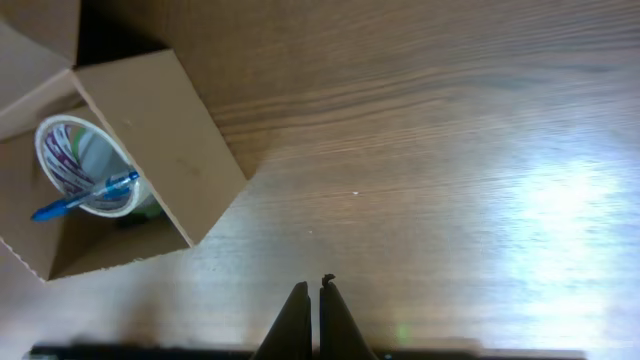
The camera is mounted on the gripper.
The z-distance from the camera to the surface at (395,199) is 30 centimeters.
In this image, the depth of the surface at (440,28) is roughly 23 centimeters.
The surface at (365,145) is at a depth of 28 centimeters.
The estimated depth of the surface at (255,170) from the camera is 31 centimeters.
